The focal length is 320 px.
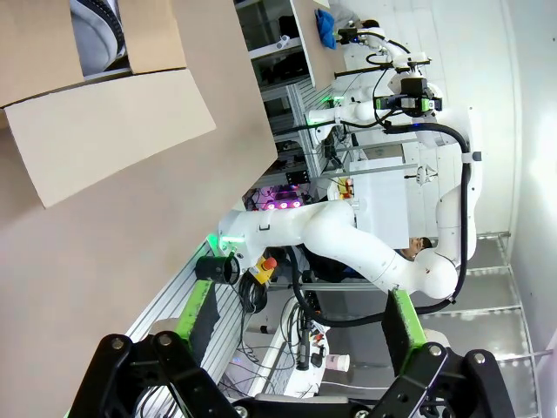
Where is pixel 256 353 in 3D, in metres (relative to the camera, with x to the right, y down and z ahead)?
(-0.079, 0.496, 1.042)

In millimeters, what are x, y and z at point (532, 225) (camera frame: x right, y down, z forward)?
(2646, 129, 2542)

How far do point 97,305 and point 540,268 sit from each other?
11.051ft

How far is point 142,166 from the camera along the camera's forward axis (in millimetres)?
534

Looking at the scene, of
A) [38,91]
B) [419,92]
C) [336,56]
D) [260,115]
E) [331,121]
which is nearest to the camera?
[38,91]

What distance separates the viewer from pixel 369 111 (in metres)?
1.714

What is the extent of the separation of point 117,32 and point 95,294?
0.397 meters

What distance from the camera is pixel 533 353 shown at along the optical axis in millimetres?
1892

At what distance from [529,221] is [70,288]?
12.187 ft

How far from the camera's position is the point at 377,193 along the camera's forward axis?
6.131 ft

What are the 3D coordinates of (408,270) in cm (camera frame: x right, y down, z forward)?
(33.2, 14.5, 75.2)

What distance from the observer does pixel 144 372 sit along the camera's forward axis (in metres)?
0.089

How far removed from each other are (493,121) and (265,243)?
10.989 ft

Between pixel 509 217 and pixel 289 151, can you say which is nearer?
pixel 289 151

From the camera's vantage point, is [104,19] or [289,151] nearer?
[104,19]

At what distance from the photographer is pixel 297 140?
1850mm

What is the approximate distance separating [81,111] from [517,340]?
3256 millimetres

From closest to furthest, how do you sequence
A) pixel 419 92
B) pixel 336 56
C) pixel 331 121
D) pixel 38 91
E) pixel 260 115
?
pixel 38 91 < pixel 419 92 < pixel 260 115 < pixel 331 121 < pixel 336 56

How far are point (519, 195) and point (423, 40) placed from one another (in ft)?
6.802

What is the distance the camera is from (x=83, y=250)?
414mm

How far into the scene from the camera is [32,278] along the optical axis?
0.329 meters

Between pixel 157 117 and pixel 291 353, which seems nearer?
pixel 157 117

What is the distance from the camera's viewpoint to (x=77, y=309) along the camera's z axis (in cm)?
38.9
